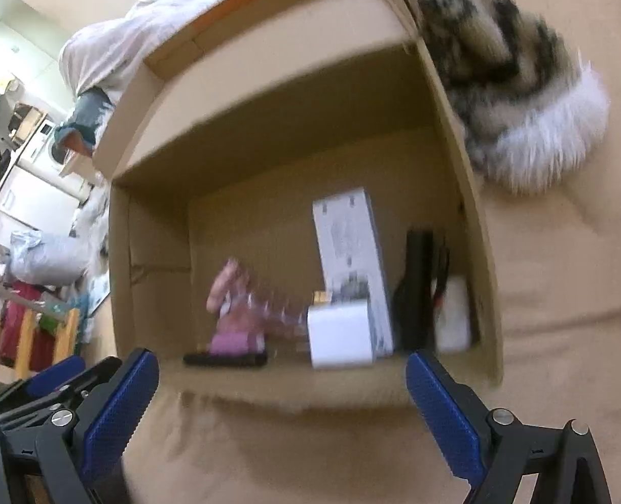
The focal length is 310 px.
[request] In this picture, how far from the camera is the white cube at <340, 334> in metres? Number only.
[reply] 0.198
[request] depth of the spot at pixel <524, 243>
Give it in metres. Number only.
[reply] 0.201
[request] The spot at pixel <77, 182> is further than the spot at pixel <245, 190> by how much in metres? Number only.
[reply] 1.971
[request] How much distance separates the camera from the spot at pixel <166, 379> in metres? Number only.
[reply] 0.204
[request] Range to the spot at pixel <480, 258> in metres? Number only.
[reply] 0.136
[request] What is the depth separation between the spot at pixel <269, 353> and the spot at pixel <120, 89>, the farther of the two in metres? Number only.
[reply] 0.223
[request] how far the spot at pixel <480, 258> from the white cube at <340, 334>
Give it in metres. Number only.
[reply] 0.103
